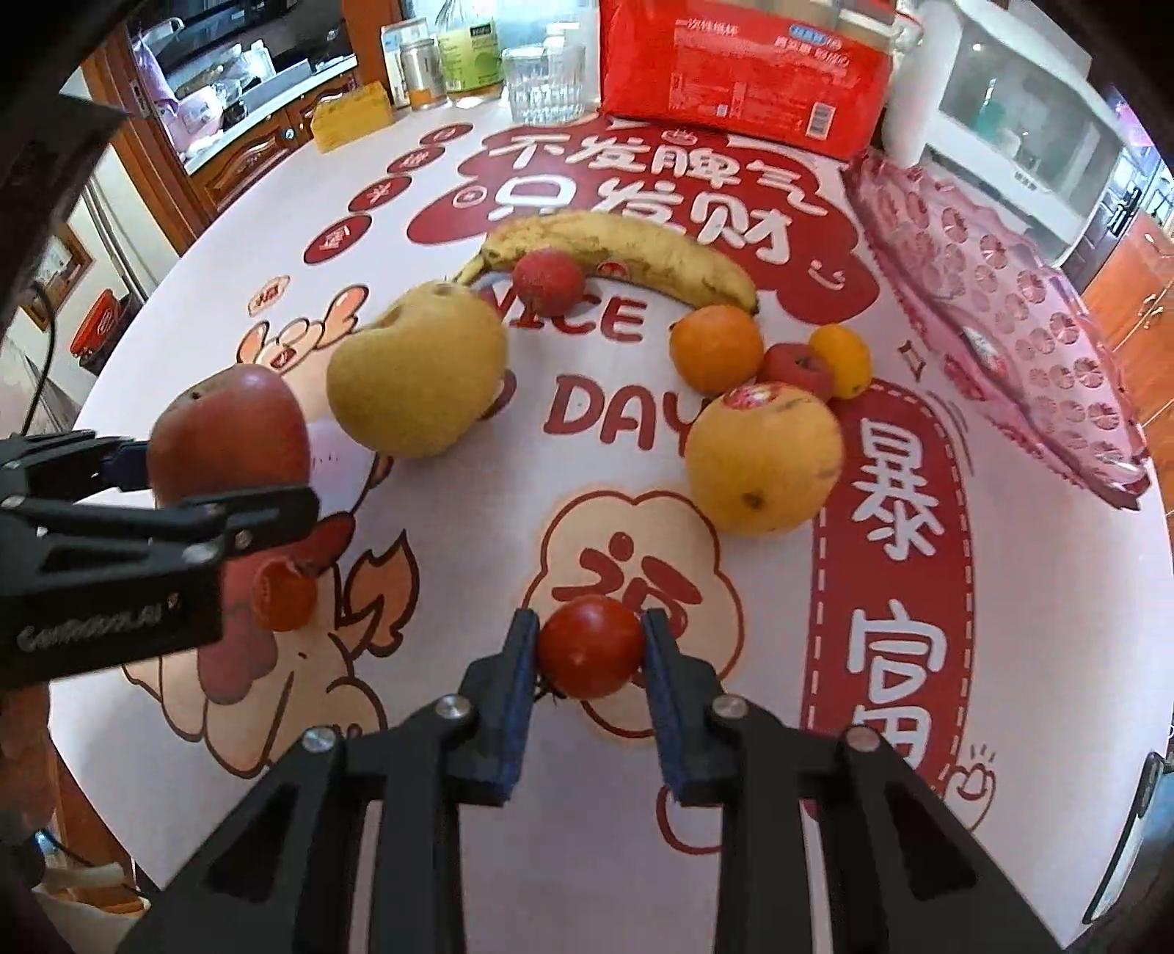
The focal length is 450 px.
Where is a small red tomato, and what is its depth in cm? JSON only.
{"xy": [591, 646], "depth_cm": 10.4}
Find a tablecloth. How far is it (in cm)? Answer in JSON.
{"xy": [439, 660], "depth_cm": 15.0}
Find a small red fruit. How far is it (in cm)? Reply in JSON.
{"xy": [547, 279], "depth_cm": 18.7}
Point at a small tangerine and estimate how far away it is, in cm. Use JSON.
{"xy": [843, 360], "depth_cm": 16.9}
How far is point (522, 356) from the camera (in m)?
0.200
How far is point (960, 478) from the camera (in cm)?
17.4
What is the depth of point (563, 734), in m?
0.140
